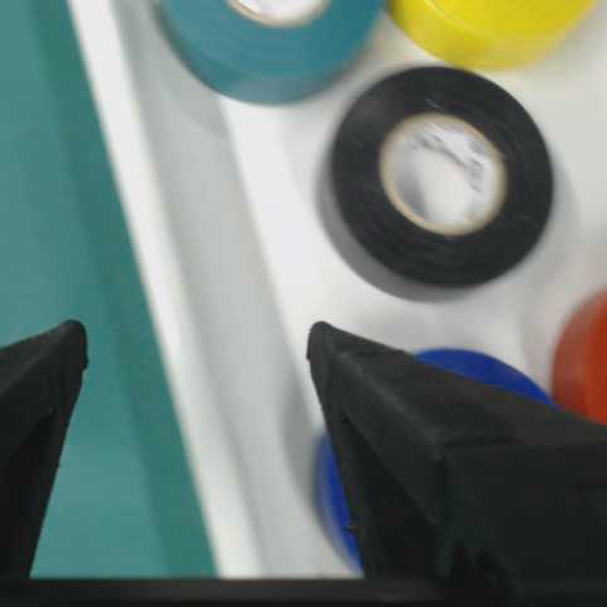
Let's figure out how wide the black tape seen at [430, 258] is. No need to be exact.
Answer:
Roughly 7 centimetres.
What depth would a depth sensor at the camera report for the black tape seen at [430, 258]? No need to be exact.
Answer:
Roughly 24 centimetres.
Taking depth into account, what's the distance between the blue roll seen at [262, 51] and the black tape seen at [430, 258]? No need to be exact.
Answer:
Roughly 8 centimetres.
